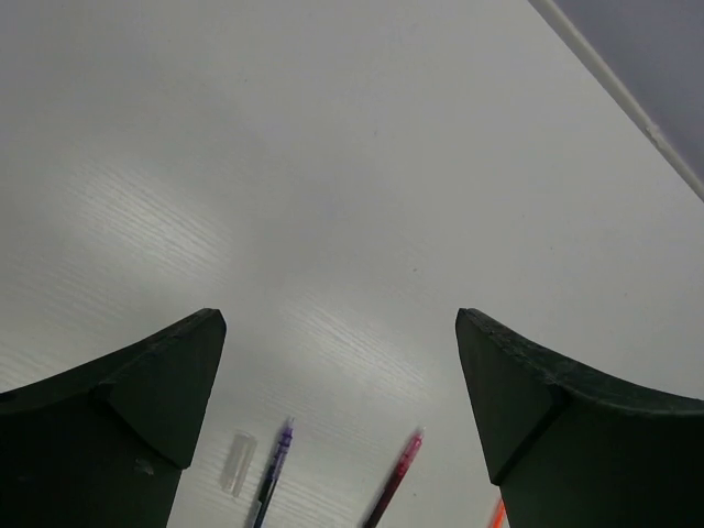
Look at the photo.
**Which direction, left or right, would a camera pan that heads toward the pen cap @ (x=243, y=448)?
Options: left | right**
left

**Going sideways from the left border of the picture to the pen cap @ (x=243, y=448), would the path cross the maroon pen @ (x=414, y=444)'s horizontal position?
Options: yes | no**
no

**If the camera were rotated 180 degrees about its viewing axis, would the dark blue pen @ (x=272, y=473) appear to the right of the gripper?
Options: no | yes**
yes

